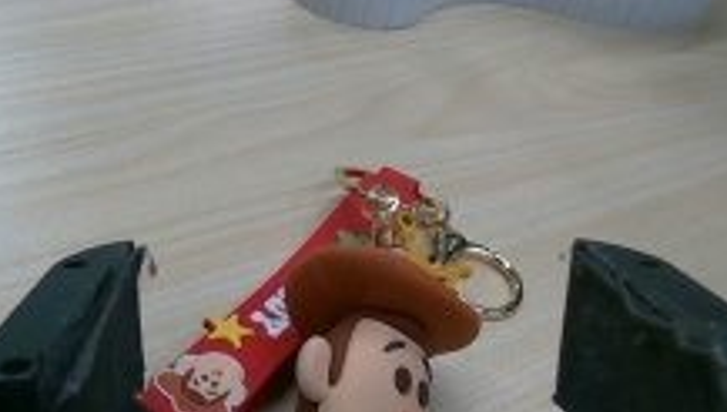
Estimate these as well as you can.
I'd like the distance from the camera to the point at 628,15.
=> 33.7 centimetres
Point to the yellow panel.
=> no yellow panel visible
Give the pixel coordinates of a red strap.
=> 256,339
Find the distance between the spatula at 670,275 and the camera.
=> not in the image
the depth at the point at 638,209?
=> 23.1 centimetres
